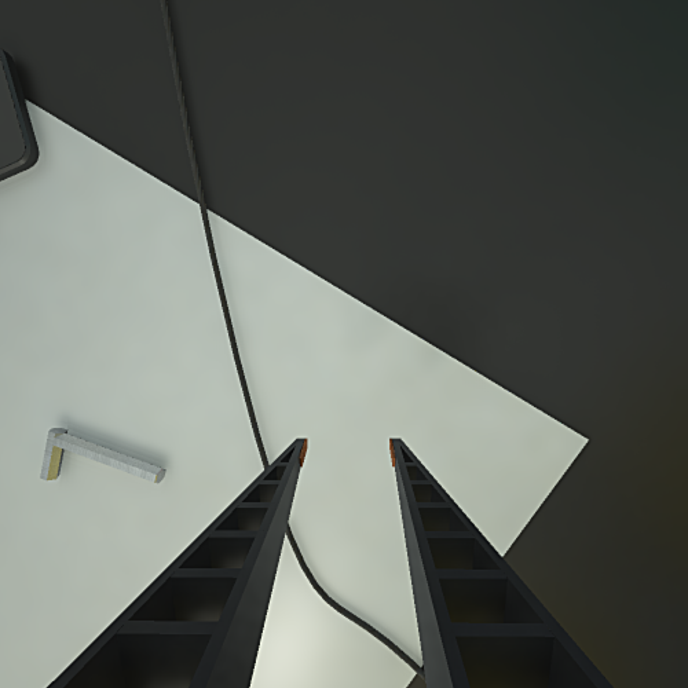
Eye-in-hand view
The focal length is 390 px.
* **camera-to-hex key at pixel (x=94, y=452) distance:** 234 mm.
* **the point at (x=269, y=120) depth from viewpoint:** 214 mm.
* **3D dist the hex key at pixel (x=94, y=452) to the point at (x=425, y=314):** 211 mm.
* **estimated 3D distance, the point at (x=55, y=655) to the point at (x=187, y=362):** 223 mm.
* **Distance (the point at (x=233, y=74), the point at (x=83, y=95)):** 95 mm.
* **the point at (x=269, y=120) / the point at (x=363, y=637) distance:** 291 mm.
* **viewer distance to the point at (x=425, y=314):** 201 mm.
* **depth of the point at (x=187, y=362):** 229 mm.
